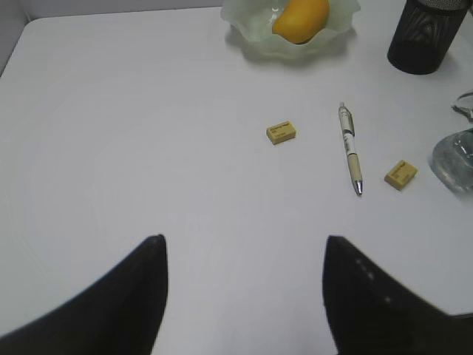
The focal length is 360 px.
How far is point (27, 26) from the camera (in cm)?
63.7
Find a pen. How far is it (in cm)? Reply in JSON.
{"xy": [345, 117], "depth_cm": 47.2}
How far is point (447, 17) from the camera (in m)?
0.470
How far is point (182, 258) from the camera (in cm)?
36.3
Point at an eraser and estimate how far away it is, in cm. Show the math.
Position in the image: (403, 173)
Edge pixels: (394, 168), (408, 181)
Apparent size = √((408 − 394)² + (181 − 168)²) = 19 px
Actual size ≈ 2.1 cm
Distance from the camera = focal length × actual size / apparent size = 360 × 2.1 / 19 = 39.8 cm
